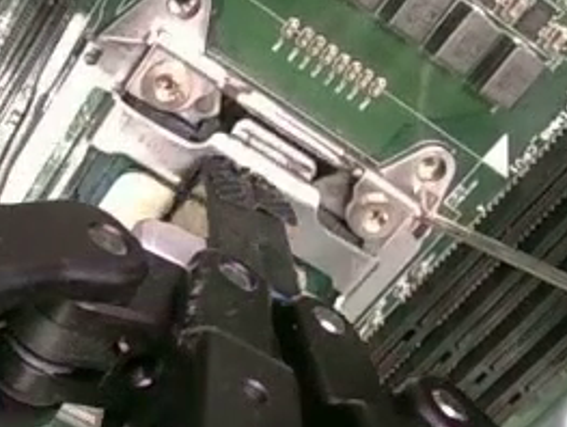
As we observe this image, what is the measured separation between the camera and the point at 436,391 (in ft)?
0.404

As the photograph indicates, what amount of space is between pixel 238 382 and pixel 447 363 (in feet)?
0.345

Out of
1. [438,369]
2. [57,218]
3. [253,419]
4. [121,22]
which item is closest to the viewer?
[253,419]

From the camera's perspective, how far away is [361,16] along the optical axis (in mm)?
152

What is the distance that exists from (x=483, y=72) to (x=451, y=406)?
0.061 m

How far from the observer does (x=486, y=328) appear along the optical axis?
7.25 inches

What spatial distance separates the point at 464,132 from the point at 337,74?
0.027 meters

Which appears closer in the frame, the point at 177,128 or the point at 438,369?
the point at 177,128

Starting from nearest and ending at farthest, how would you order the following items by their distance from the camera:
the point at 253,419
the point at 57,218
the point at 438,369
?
the point at 253,419 < the point at 57,218 < the point at 438,369

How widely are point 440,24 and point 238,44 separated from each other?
3.4cm

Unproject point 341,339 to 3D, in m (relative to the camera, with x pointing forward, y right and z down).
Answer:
(0.125, 0.008, 0.018)

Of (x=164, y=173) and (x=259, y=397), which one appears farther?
(x=164, y=173)

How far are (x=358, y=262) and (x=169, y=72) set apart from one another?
0.050 metres

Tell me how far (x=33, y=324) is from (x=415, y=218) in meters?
0.086

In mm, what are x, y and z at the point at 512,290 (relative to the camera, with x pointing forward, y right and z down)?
(180, 46, 16)

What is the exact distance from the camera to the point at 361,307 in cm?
17.7

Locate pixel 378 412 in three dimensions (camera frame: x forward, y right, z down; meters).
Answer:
(0.103, 0.011, 0.024)

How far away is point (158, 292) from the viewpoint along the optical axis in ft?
0.383

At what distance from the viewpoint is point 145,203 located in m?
0.155

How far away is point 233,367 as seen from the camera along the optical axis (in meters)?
0.093

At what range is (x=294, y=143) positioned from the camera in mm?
157

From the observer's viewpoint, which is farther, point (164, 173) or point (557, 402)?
point (557, 402)

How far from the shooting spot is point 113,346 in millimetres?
108
